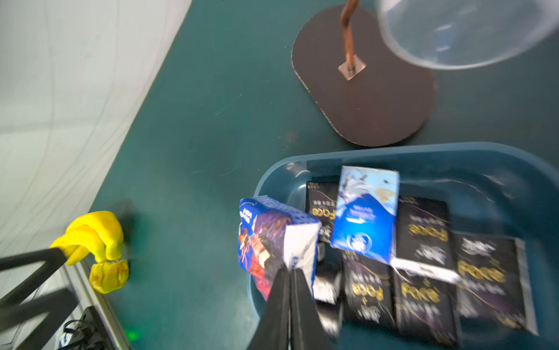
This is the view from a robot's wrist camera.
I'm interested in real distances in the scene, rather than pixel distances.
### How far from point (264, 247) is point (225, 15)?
~18.7 in

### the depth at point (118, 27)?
~15.3 in

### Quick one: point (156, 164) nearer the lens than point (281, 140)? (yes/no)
no

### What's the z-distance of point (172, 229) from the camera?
~13.5 in

